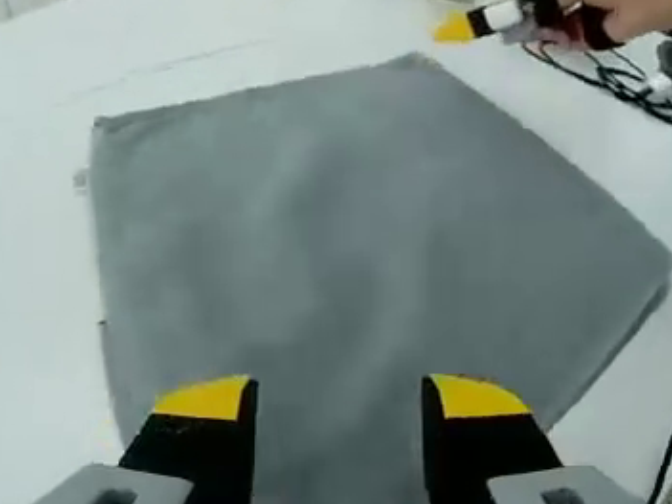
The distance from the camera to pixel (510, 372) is 19.4 cm.
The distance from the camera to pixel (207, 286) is 21.4 cm.
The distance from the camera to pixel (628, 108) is 45.0 cm.
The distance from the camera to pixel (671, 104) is 46.6 cm.
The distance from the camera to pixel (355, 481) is 15.5 cm.
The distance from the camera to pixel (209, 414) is 9.2 cm.
